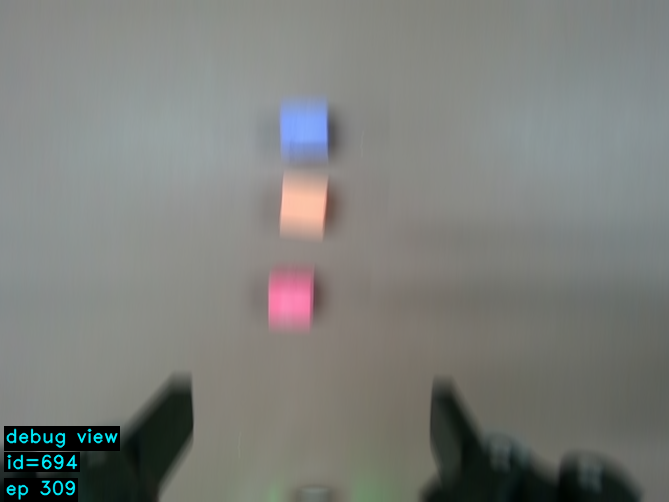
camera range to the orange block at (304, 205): 54.8 cm.
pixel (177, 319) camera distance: 64.3 cm.
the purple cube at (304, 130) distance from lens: 53.4 cm.
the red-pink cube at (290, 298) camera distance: 57.4 cm.
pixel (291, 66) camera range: 57.3 cm.
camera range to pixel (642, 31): 55.6 cm.
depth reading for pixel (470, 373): 64.9 cm.
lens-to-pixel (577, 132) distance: 58.1 cm.
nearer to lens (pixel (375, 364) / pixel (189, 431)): Pixel (189, 431).
